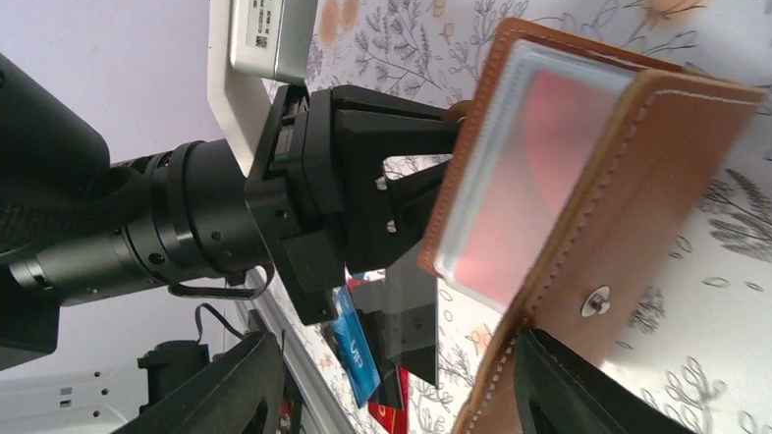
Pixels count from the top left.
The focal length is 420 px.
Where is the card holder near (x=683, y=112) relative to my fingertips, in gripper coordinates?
6.0 cm right, 5.0 cm up, 2.0 cm forward
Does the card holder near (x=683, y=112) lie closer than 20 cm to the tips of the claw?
Yes
